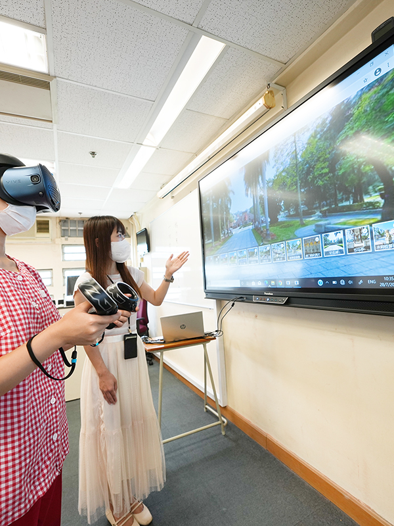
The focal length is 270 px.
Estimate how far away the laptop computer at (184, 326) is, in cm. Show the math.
Endpoints: (161, 329), (203, 323)
Physical span ≈ 34.4 cm
Apparent span = √((203 - 161)² + (329 - 323)²) = 42 px
Distance = focal length · physical span / apparent span = 270 · 34.4 / 42 = 221.1 cm
